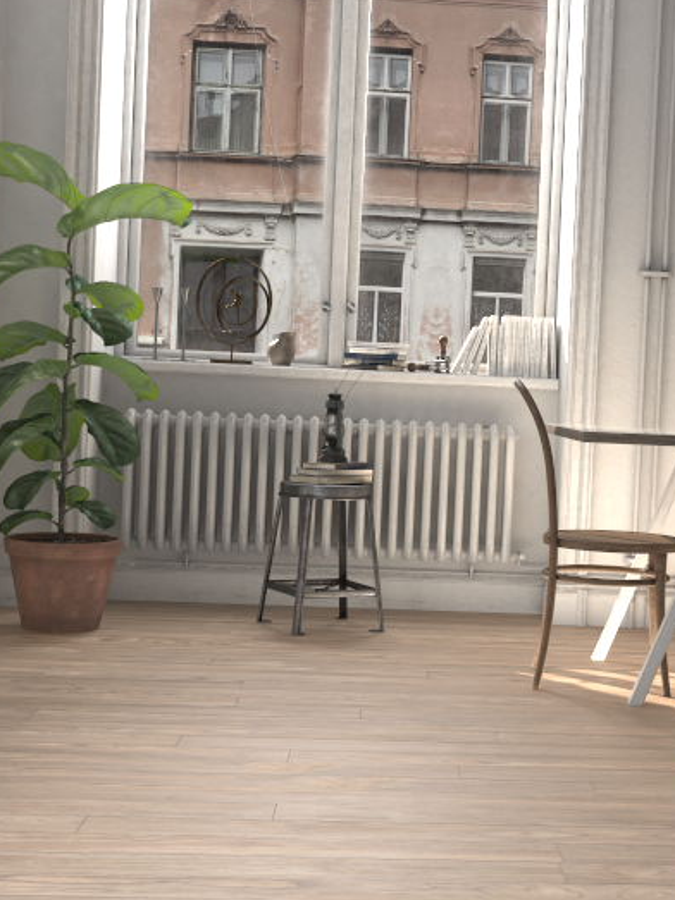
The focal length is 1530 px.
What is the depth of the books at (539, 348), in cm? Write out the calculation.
Opposite edges: (540, 318), (541, 378)
Actual span ≈ 24.5 cm
Span in the image = sqrt((541 - 540)^2 + (378 - 318)^2) = 60 px
Distance = focal length * actual span / span in the image = 1530 * 24.5 / 60 = 624.8 cm
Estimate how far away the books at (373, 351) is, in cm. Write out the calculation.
Opposite edges: (346, 350), (407, 350)
Actual span ≈ 24.5 cm
Span in the image = 407 - 346 = 61 px
Distance = focal length * actual span / span in the image = 1530 * 24.5 / 61 = 614.5 cm
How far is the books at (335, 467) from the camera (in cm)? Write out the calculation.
Opposite edges: (299, 466), (372, 467)
Actual span ≈ 26.6 cm
Span in the image = sqrt((372 - 299)^2 + (467 - 466)^2) = 73 px
Distance = focal length * actual span / span in the image = 1530 * 26.6 / 73 = 557.5 cm
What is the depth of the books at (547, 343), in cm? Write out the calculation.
Opposite edges: (545, 317), (549, 378)
Actual span ≈ 24.8 cm
Span in the image = sqrt((549 - 545)^2 + (378 - 317)^2) = 61 px
Distance = focal length * actual span / span in the image = 1530 * 24.8 / 61 = 622.0 cm
